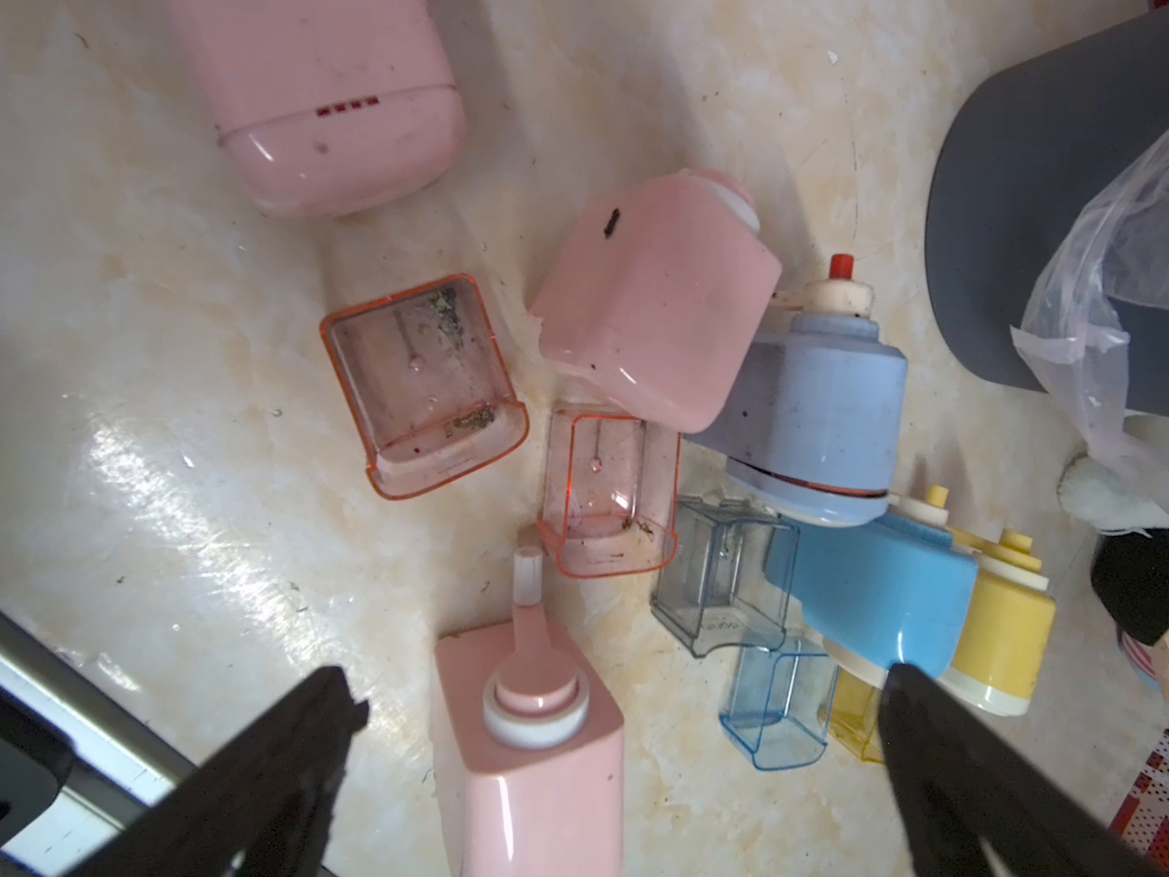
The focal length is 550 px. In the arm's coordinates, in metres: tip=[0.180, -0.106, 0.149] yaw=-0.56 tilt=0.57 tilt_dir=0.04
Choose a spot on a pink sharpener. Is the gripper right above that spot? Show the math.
Pink sharpener: at (532, 745)
Where the gripper would land: (447, 471)
Offset right in the image ≈ 0.009 m
Offset up in the image ≈ -0.065 m
Image right, in the arm's axes = (cos(yaw), sin(yaw)) = (cos(-0.56), sin(-0.56)) = (0.847, -0.531)
Image up, in the arm's axes = (-sin(yaw), cos(yaw)) = (0.531, 0.847)
Move = offset right × image right + offset up × image up = 0.009 × (0.847, -0.531) + (-0.065) × (0.531, 0.847) = (-0.027, -0.060) m
New position = tip + move = (0.180, -0.106) + (-0.027, -0.060) = (0.153, -0.166) m
Distance to move = √((-0.027)² + (-0.060)²) = 0.066 m
Lined up (within 0.02 m)? 0.066 ≥ 0.02, so no
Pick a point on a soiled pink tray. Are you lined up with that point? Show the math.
Soiled pink tray: at (422, 385)
Where the gripper would land: (447, 471)
Offset right in the image ≈ -0.006 m
Offset up in the image ≈ 0.032 m
Image right, in the arm's axes = (cos(yaw), sin(yaw)) = (cos(-0.56), sin(-0.56)) = (0.847, -0.531)
Image up, in the arm's axes = (-sin(yaw), cos(yaw)) = (0.531, 0.847)
Move = offset right × image right + offset up × image up = -0.006 × (0.847, -0.531) + 0.032 × (0.531, 0.847) = (0.012, 0.030) m
New position = tip + move = (0.180, -0.106) + (0.012, 0.030) = (0.192, -0.076) m
Distance to move = √(0.012² + 0.030²) = 0.032 m
Lined up (within 0.02 m)? 0.032 ≥ 0.02, so no
